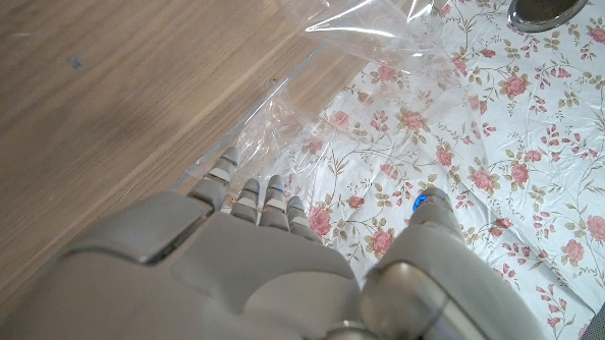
Between pixel (203, 98) and pixel (431, 131), the object deeper in the scene is pixel (431, 131).
Between pixel (165, 43) and pixel (48, 0), the object deeper in the scene is pixel (165, 43).
Between pixel (337, 131) and pixel (224, 18), the object deeper in the scene is pixel (337, 131).
The range from the camera to pixel (53, 106) is 15.1 centimetres.
The segment joining pixel (165, 43) and pixel (203, 98) has a length of 7.7 centimetres.
